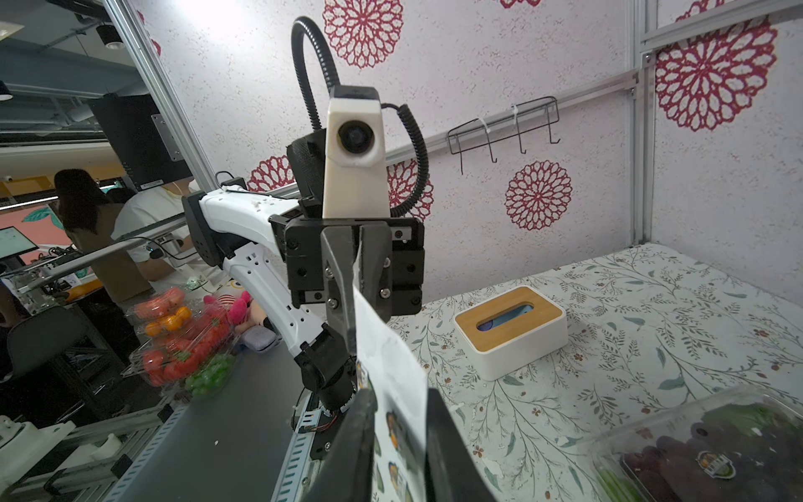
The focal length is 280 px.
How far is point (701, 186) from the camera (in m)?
0.57
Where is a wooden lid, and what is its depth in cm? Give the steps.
Position in the image: (520, 297)
Endpoints: (466, 335), (545, 298)
Apparent size = sqrt((545 - 466)^2 + (335 - 298)^2) = 87 px
Actual size: about 17.0 cm
Depth = focal length * actual size / apparent size = 280 * 17.0 / 87 = 54.7 cm
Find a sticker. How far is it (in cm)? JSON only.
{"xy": [717, 466], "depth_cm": 24.5}
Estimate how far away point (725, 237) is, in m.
0.55
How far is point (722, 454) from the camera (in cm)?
25.0
